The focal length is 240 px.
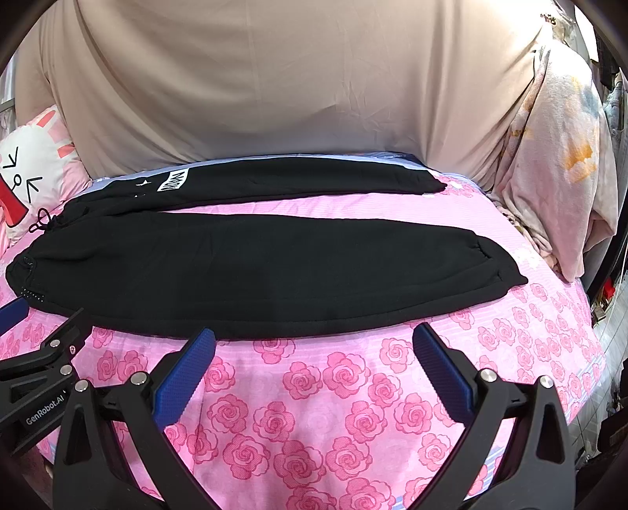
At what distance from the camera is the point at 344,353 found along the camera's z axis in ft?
0.658

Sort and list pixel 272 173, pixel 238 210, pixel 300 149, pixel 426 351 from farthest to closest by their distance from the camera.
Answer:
1. pixel 300 149
2. pixel 272 173
3. pixel 238 210
4. pixel 426 351

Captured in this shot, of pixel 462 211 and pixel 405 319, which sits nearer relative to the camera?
pixel 405 319

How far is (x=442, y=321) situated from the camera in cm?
22.3

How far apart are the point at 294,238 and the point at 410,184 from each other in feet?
1.054

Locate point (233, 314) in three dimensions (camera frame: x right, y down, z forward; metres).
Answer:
(-0.077, 0.057, 0.222)

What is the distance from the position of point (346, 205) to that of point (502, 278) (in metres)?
0.296

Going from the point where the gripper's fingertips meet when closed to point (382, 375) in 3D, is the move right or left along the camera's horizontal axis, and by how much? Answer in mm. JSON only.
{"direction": "right", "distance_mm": 58}

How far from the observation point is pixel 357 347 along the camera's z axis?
0.205 m

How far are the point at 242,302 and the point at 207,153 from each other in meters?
0.524

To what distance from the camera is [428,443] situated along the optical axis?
0.130m

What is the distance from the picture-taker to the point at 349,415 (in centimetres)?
15.5

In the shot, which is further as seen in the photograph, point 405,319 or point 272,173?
point 272,173

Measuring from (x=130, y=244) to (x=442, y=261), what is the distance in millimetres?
446

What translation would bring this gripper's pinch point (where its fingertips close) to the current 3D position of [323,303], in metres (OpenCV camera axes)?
(0.009, 0.011, 0.105)

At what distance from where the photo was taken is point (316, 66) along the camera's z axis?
1.378 feet

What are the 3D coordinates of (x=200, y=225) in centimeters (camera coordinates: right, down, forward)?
(-16.6, -4.4, 33.0)

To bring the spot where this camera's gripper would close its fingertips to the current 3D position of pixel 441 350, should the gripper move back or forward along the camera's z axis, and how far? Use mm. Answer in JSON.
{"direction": "back", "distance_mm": 47}

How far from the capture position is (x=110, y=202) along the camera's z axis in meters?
0.392

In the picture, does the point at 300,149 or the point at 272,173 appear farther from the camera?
the point at 300,149

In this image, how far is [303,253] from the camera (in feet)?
0.953

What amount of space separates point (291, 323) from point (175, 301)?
0.428ft

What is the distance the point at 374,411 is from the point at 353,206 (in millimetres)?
352

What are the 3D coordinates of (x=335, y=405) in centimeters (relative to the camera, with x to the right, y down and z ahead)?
(1.8, 11.7, 16.2)

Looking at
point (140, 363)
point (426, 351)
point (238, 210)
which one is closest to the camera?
point (426, 351)

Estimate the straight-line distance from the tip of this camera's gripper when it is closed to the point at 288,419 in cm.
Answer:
9.2

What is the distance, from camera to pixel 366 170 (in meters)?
0.497
